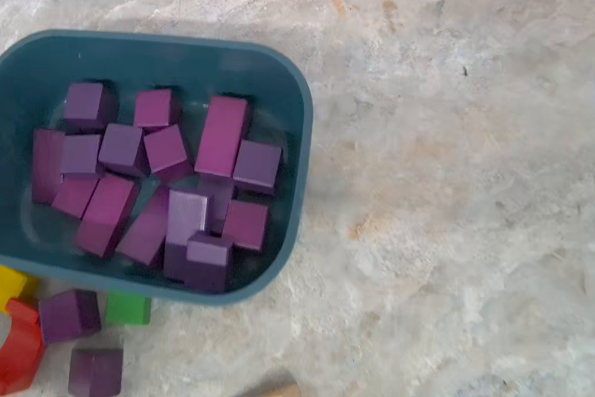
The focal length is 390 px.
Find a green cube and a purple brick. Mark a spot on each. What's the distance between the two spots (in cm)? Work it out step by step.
Green cube: at (127, 307), depth ≈ 27.8 cm
Purple brick: at (70, 311), depth ≈ 26.6 cm
Difference in the image plane ≈ 3.6 cm
Depth difference = 27.8 - 26.6 = 1.2 cm
Distance = √(difference in the image plane² + depth difference²) = √(3.6² + 1.2²) = 3.8 cm
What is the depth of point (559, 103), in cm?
28.8
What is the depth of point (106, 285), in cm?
23.0
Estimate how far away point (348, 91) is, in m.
0.311
